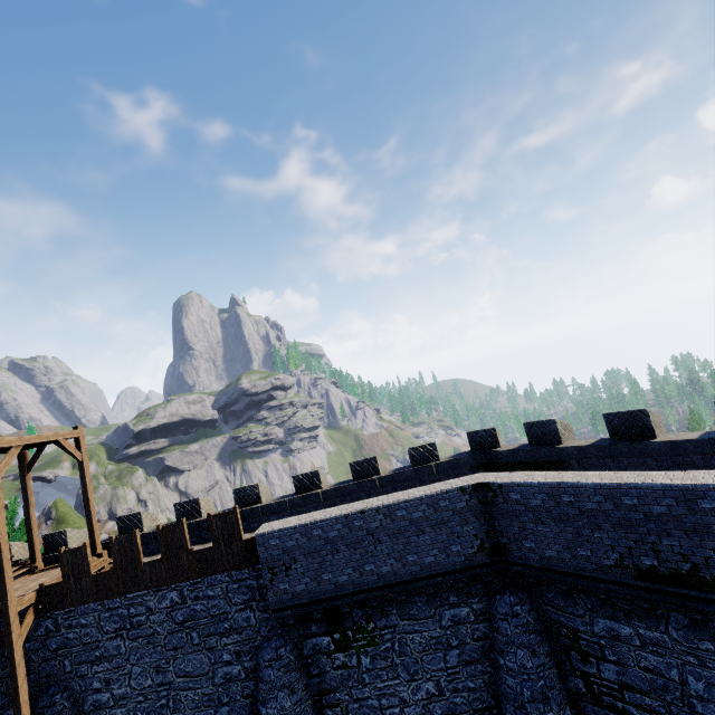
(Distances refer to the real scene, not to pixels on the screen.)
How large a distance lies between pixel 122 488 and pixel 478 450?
83.8m

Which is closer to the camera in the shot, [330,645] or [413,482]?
[330,645]

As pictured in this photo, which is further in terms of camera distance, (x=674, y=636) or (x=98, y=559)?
(x=98, y=559)

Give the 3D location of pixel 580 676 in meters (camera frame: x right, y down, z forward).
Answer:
(6.82, 9.76, 10.94)

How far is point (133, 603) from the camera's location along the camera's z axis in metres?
13.3

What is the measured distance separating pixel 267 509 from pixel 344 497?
3.66 metres

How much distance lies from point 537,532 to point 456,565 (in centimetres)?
297

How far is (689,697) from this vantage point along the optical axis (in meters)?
9.02

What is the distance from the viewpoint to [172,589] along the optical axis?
13.2 meters

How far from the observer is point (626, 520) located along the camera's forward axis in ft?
30.2

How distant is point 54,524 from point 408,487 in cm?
7193

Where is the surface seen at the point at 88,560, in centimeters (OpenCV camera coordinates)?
(-1015, 766, 1350)

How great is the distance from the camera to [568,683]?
36.9 ft

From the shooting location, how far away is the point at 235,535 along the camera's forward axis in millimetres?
13219

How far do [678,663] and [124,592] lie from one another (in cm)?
1742

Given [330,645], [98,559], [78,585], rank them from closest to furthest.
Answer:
[330,645]
[78,585]
[98,559]

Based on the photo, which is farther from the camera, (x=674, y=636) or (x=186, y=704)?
(x=186, y=704)

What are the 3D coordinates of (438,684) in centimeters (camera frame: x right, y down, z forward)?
(277, 1117, 1222)

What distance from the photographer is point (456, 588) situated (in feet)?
39.9

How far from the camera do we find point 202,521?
1688cm

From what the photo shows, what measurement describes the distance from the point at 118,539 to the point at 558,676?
15682mm

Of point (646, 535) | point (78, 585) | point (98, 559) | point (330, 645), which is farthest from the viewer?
point (98, 559)

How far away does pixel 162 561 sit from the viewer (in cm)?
1328
